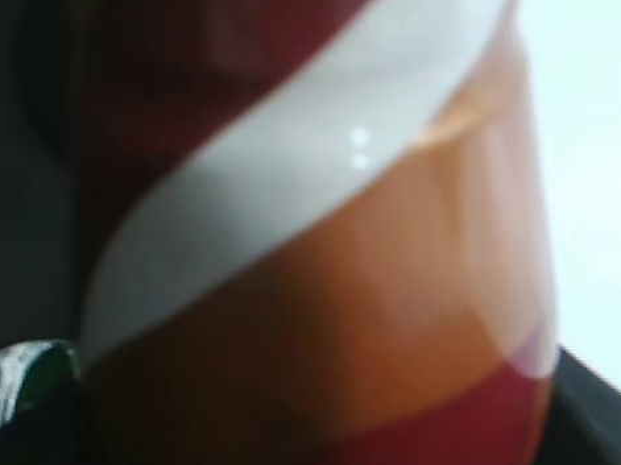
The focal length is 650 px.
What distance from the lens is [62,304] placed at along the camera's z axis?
11.14 inches

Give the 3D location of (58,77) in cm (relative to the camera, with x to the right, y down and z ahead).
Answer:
(-11.1, -6.9, 29.3)

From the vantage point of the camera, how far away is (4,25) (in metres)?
0.265

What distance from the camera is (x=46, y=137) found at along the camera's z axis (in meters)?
0.282

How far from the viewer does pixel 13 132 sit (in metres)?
0.265

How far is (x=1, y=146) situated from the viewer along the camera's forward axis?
0.259 metres

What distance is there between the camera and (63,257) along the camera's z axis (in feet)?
0.939

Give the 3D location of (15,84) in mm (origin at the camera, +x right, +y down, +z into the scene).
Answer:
(-119, -60, 268)

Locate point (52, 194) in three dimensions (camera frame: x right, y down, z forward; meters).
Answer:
(-0.110, -0.016, 0.282)

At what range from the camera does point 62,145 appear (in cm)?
29.1

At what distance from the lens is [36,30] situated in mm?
282

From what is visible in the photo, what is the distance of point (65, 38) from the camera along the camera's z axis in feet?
0.978
